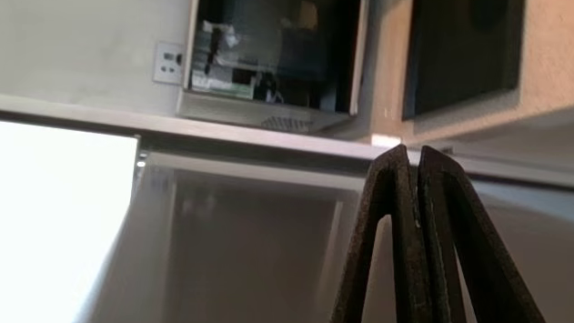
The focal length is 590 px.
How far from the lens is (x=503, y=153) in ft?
2.507

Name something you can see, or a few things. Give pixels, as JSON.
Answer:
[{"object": "open door", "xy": [217, 284]}]

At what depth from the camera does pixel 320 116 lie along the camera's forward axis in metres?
1.081

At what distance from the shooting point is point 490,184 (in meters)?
0.752

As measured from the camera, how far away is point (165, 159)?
2.407ft

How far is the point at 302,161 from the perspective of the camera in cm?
77.0
